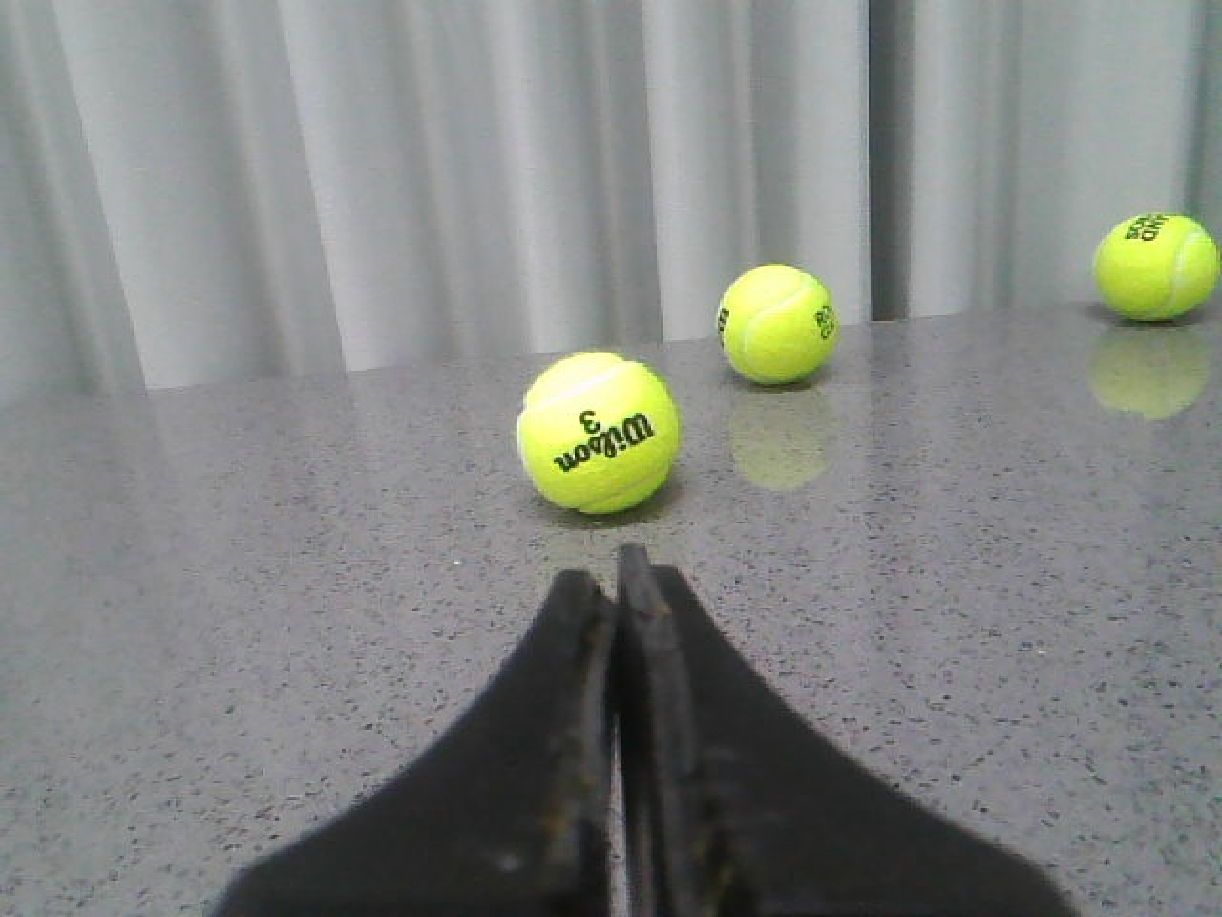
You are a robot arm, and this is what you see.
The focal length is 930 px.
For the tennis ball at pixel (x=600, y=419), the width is 2.6in.
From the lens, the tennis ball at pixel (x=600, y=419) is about 14.5in away.
